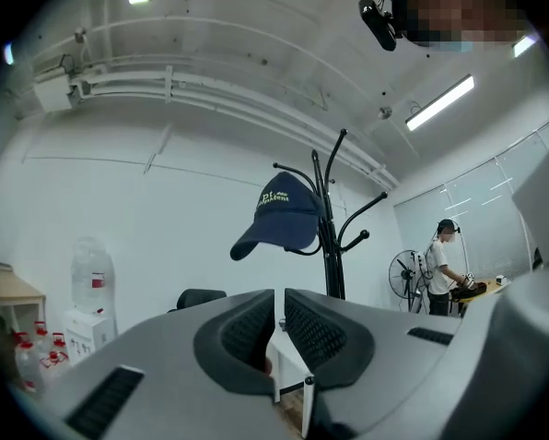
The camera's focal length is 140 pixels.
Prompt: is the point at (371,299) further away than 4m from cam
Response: No

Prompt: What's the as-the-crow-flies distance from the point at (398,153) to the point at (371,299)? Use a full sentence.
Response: From the point at (398,153) to the point at (371,299) it is 2.96m.

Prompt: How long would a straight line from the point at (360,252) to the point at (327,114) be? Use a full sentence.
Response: In the real scene, the point at (360,252) and the point at (327,114) are separated by 2.20m, point to point.

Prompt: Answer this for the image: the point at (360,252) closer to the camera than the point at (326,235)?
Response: No

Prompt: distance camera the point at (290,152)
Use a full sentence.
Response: The point at (290,152) has a depth from the camera of 1.87m.

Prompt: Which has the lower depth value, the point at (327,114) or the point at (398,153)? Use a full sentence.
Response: When the point at (327,114) and the point at (398,153) are compared by distance to the camera, the closer is the point at (327,114).

